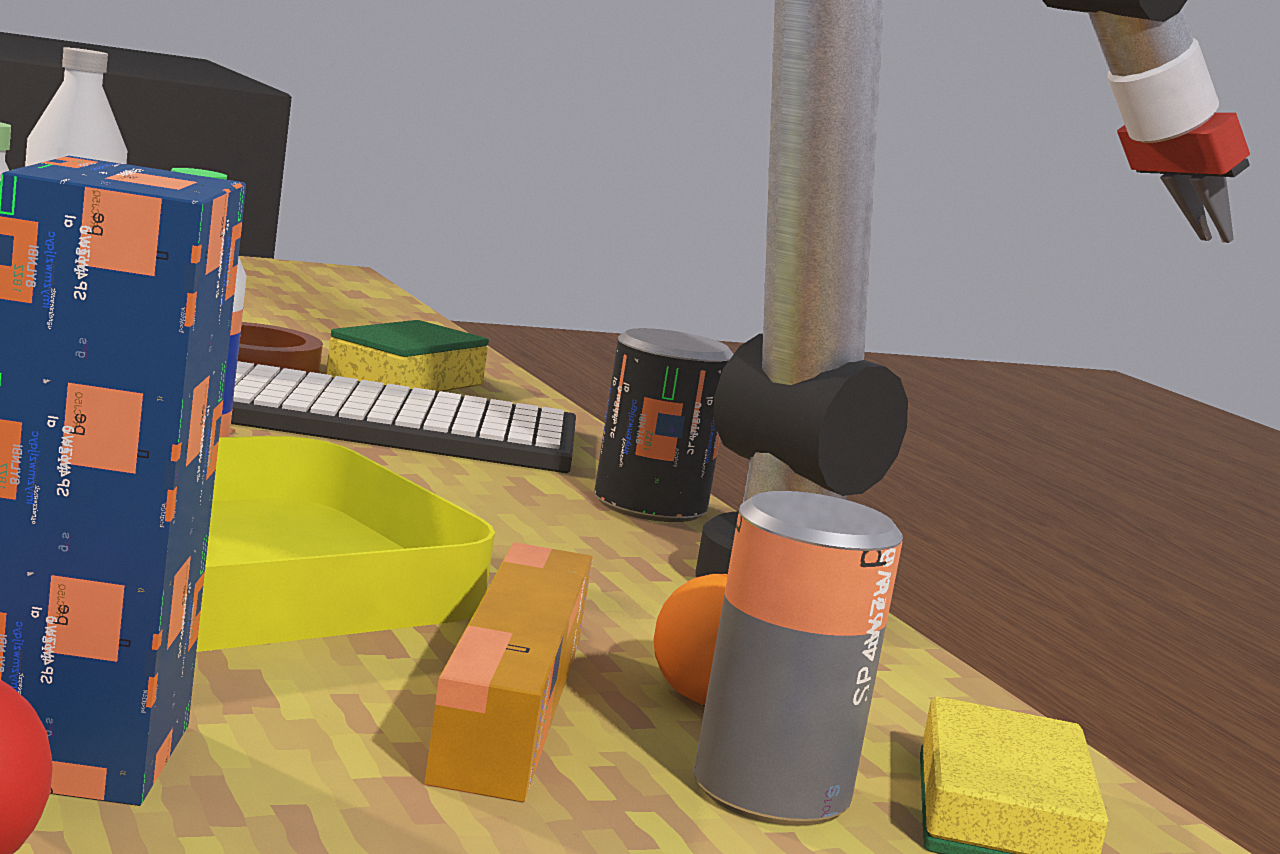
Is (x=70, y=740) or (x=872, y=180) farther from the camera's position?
(x=872, y=180)

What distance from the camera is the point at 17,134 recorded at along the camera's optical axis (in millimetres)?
2441

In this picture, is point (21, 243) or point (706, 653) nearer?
point (21, 243)

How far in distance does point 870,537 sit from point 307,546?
1.229ft

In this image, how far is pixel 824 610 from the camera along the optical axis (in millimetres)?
689

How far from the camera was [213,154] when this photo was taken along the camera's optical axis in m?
2.556

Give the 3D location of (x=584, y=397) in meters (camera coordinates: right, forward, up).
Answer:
(-0.153, 4.936, 0.081)

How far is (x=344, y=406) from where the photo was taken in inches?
47.92

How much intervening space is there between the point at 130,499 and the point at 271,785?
130mm

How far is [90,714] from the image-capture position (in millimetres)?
635

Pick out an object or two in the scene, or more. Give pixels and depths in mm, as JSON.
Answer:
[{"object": "can", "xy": [661, 425], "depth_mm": 1104}, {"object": "box", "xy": [509, 674], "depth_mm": 700}]

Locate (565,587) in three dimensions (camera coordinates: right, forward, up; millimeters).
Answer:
(-34, 816, -73)

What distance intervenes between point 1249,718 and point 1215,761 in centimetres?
27.5

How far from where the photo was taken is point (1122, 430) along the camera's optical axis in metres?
5.725

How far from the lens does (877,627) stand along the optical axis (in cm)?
70.5

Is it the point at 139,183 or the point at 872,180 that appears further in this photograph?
the point at 872,180

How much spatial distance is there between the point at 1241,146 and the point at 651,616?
53.4cm

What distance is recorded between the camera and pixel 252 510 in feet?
3.285
